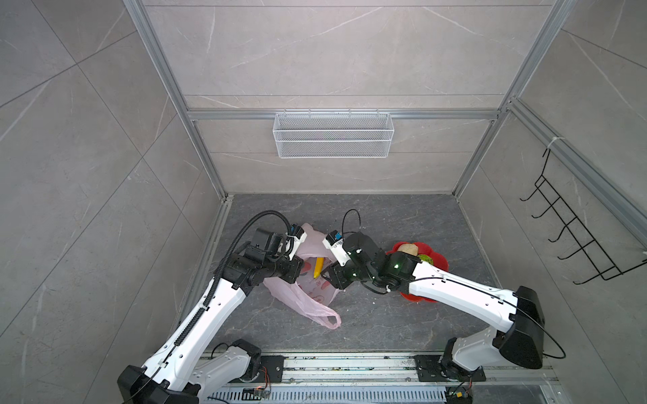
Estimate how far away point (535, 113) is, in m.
0.809
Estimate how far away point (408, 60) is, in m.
0.810
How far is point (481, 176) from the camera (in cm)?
108.9
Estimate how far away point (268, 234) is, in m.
0.549
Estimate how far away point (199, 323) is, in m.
0.427
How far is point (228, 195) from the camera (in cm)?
125.6
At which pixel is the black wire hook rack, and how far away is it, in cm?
(608, 269), 59.4 cm
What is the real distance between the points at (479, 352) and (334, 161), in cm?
85.9
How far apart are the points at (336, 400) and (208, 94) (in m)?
1.081
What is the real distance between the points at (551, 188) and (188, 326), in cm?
101.3
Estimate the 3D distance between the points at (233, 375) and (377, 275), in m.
0.427
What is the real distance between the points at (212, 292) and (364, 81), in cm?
81.2
